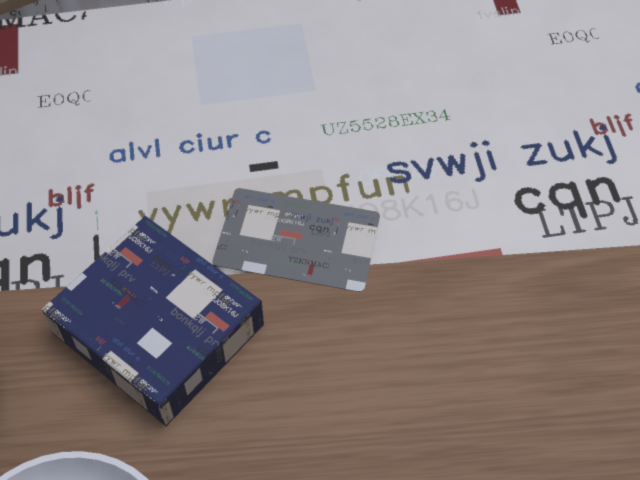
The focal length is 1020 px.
How far from the card located at column 297, row 239 is the box located at column 155, row 318? In millimetres, please.
Approximately 100 mm.
Report the depth value at the card located at column 297, row 239. In millimetres, please.
575 mm from the camera.
Please give distance of point column 12, row 343 from point column 375, row 52. In millimetres, please.
Somewhere around 289 mm.
Identify whichever of point column 375, row 52 and the box located at column 155, row 318 lies farther from the camera.
I think point column 375, row 52.
Which of point column 214, row 364 and point column 635, row 94 is at the front, depth-wise?
Point column 214, row 364.
